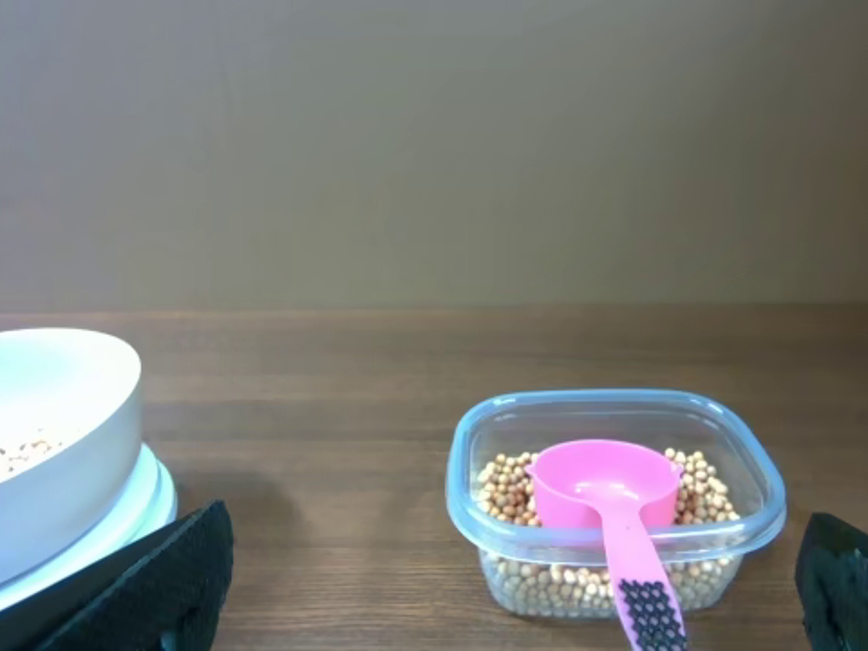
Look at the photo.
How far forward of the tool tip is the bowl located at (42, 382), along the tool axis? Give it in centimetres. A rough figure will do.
23
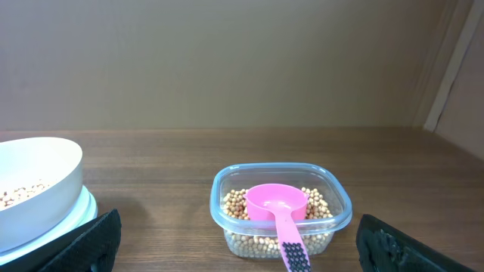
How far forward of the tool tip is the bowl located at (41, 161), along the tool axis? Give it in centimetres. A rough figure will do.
22
